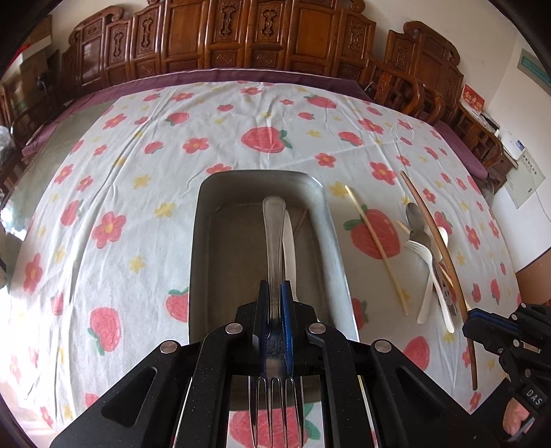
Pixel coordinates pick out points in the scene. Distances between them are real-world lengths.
Measure how far the point at <142, 242> and the point at <153, 330> are from each other. A rough figure will do. Answer in a sentence.
The actual distance between the point at <142, 242> and the point at <153, 330> is close to 10 centimeters.
Measure how far the point at <365, 158> and the point at <275, 240> are from each other. A rough figure will do. Answer in a sentence.
The actual distance between the point at <365, 158> and the point at <275, 240> is close to 29 centimeters.
Measure how far the point at <195, 249> and the point at <229, 111> are from each other. A rough figure will do. Answer in a sentence.
The actual distance between the point at <195, 249> and the point at <229, 111> is close to 33 centimeters.
Depth reading at the point at <142, 242>? A rough figure will do. Answer in a sentence.
The camera depth at the point at <142, 242> is 21 centimeters.
Please report the distance between the lens and the point at <195, 249>. A rough figure will do. Answer in a sentence.
The distance between the lens and the point at <195, 249> is 16 centimeters.
